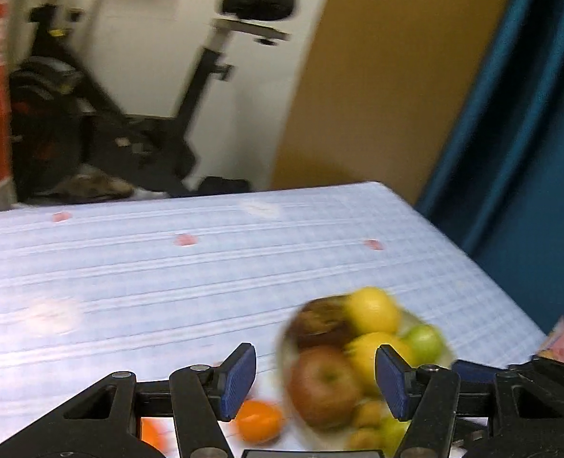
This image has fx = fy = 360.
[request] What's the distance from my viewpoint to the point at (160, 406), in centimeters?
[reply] ~8.7 cm
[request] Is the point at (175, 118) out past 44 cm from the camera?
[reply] yes
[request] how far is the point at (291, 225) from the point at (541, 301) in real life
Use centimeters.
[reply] ~42.4 cm
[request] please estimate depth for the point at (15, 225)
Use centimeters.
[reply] ~36.4 cm
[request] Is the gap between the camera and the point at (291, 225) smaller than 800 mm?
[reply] yes
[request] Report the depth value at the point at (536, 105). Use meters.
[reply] ~0.478 m
